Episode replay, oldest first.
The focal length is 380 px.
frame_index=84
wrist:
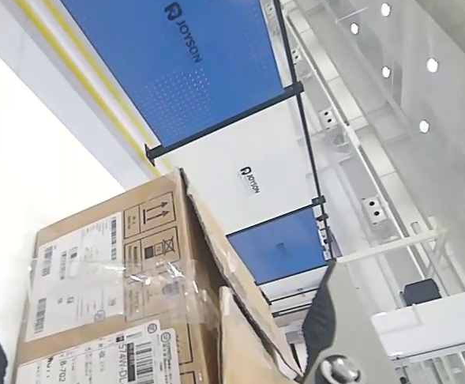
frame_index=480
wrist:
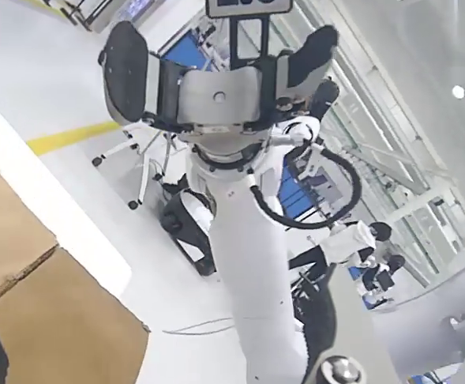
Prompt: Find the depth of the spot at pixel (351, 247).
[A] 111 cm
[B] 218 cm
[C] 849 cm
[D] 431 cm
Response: D

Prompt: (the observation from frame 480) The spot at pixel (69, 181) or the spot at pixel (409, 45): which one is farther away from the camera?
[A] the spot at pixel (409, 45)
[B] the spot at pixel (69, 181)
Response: A

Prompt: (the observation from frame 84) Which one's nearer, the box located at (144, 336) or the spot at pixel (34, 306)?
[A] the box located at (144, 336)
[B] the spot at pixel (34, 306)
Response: A

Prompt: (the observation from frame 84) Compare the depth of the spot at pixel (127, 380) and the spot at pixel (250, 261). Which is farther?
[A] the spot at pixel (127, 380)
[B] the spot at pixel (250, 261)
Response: B

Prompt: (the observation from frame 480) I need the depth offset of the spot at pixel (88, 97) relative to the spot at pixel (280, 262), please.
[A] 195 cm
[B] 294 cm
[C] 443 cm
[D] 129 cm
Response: B

